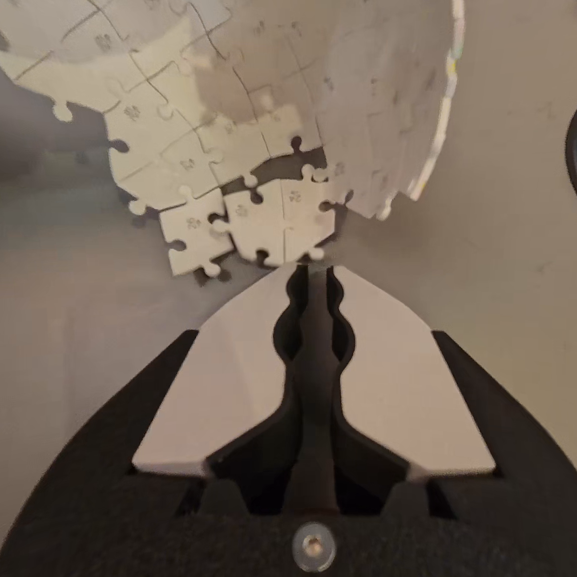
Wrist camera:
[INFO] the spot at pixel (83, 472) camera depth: 64 mm.
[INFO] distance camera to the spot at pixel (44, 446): 140 mm.
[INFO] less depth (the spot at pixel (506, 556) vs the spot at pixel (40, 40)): The spot at pixel (506, 556).
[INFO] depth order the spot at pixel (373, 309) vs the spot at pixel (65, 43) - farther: The spot at pixel (65, 43).
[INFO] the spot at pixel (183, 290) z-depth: 151 mm.
